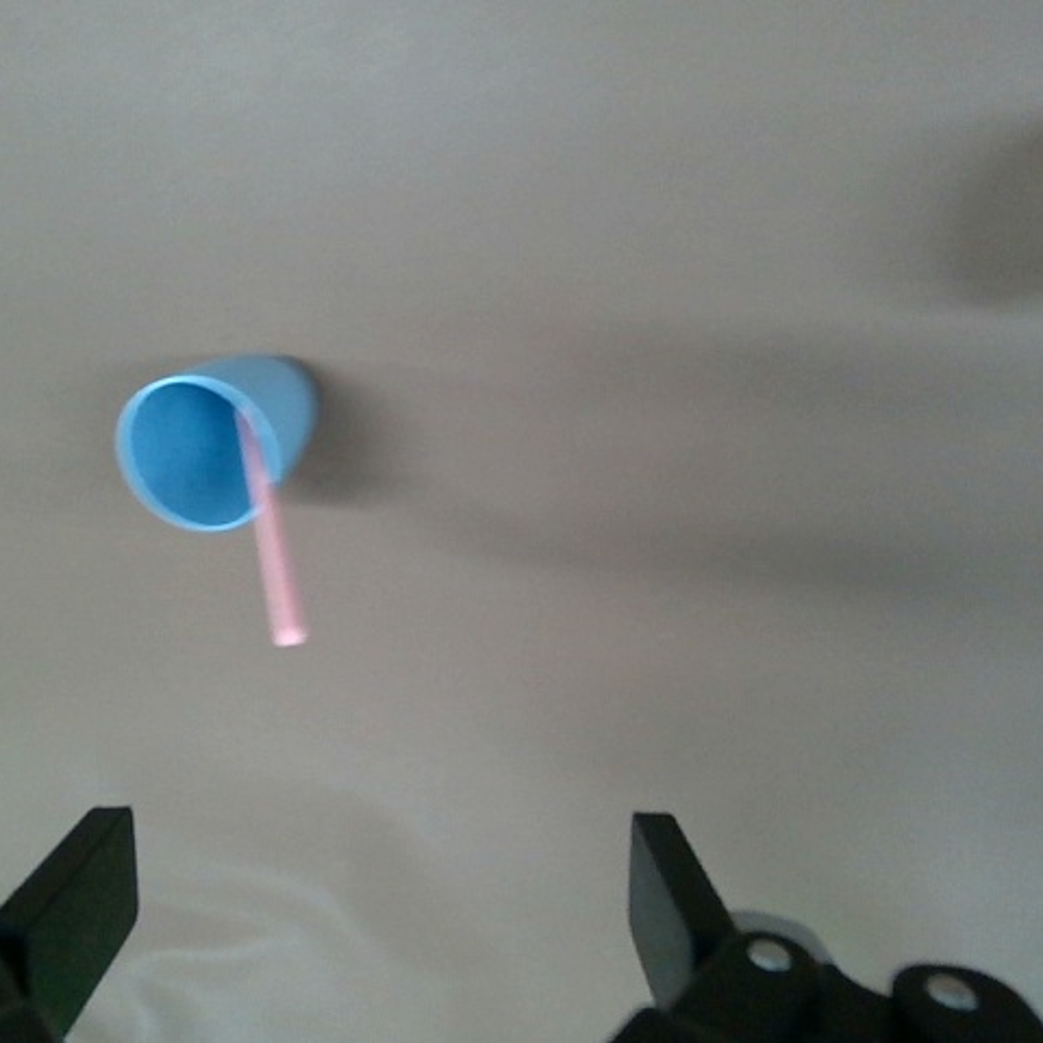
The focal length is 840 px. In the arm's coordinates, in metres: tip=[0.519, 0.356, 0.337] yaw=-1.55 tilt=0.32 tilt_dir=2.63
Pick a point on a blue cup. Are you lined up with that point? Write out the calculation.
Blue cup: pixel (209, 448)
Where the gripper would land: (521, 401)
Error right in the picture ≈ -0.176 m
Error up in the picture ≈ -0.025 m
Picture right, in the arm's axes = (cos(yaw), sin(yaw)) = (cos(-1.55), sin(-1.55)) = (0.021, -1.000)
Picture up, in the arm's axes = (-sin(yaw), cos(yaw)) = (1.000, 0.021)
Move = error right × picture right + error up × picture up = -0.176 × (0.021, -1.000) + (-0.025) × (1.000, 0.021) = (-0.029, 0.175) m
Goal = tip + move = (0.519, 0.356) + (-0.029, 0.175) = (0.490, 0.531) m
Distance to move = √((-0.029)² + 0.175²) = 0.177 m
Lined up (within 0.02 m)? 0.177 ≥ 0.02, so no
